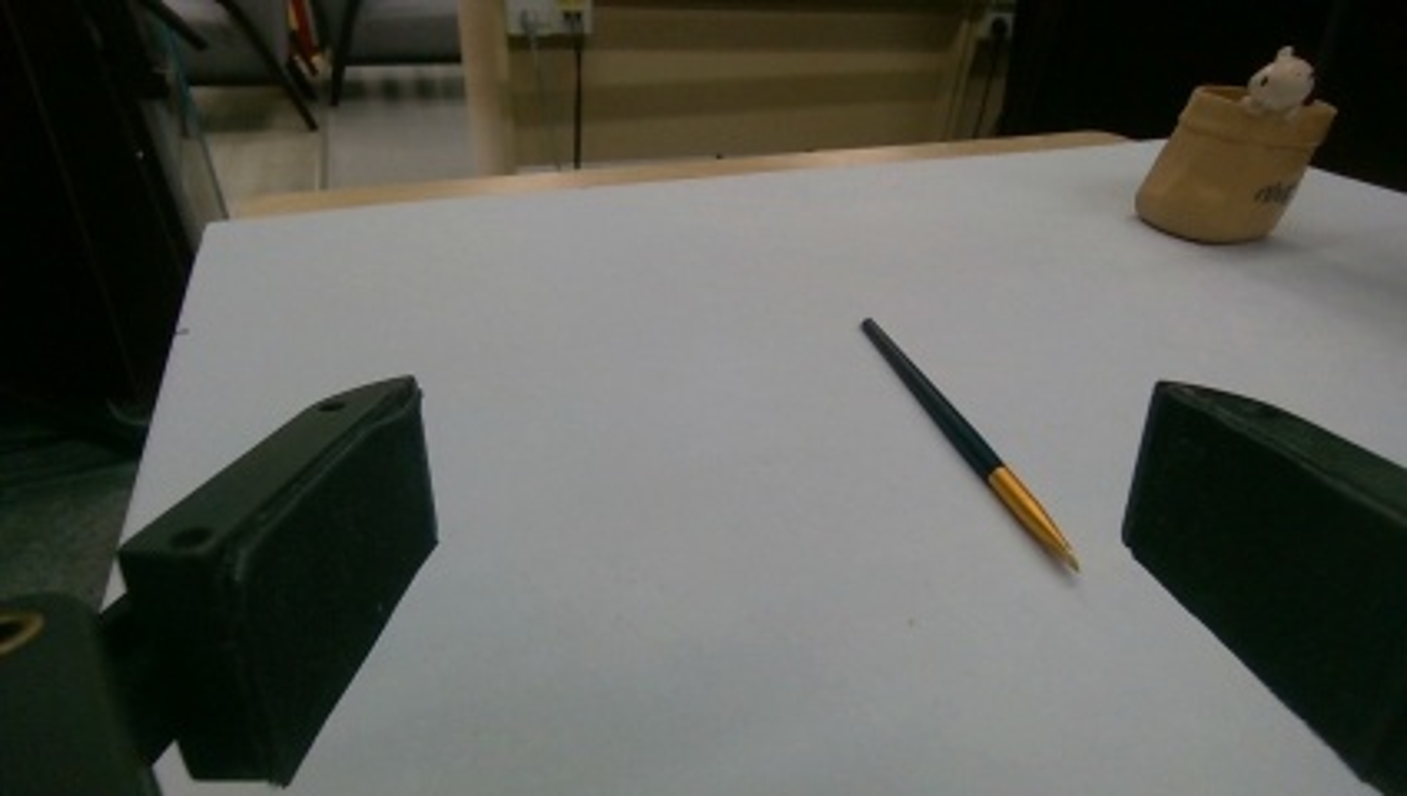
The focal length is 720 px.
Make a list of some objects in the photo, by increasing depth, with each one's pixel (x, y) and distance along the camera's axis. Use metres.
small white plush toy: [1282, 87], 0.380 m
brown fabric pot: [1229, 170], 0.411 m

